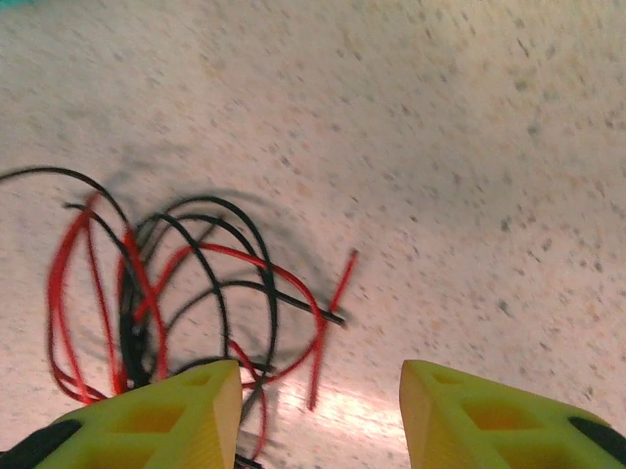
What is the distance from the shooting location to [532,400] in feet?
0.23

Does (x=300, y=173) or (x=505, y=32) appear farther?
(x=300, y=173)

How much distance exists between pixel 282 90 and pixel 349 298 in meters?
0.10

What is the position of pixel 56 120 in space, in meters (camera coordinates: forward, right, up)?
(0.235, -0.160, 0.073)

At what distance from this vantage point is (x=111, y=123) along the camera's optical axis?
21.8 centimetres

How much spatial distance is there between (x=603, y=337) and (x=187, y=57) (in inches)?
8.72

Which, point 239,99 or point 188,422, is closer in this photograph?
point 188,422

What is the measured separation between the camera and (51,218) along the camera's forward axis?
0.792 ft

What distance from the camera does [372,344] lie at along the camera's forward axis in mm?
169

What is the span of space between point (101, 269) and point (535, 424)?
233 mm

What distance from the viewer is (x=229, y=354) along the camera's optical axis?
0.589ft

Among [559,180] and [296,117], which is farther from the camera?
[296,117]

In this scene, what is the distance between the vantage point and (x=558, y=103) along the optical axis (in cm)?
13.8

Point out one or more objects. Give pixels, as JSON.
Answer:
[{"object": "cables", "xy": [187, 284]}]

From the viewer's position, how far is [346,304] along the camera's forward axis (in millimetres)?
172

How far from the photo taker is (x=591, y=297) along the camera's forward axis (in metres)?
0.14

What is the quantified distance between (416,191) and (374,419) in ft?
0.34

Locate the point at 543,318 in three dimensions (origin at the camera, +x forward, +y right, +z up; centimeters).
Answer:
(14.3, 8.7, -3.0)
